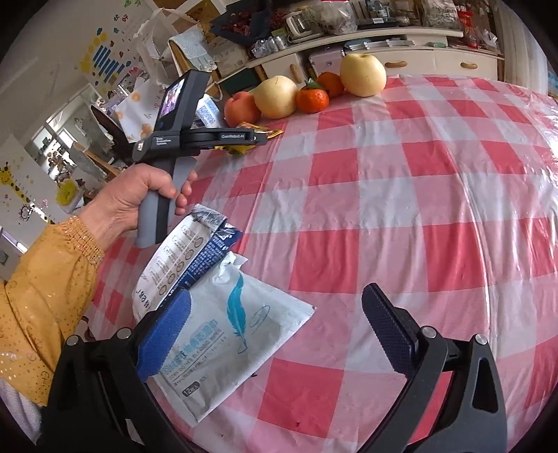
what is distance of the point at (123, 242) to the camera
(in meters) 0.368 m
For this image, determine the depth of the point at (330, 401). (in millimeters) 105 mm
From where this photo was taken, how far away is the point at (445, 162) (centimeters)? 16.1 cm
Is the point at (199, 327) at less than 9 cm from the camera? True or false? False
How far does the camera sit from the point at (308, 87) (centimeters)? 28.7 cm
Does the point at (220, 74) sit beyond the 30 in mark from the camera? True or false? True
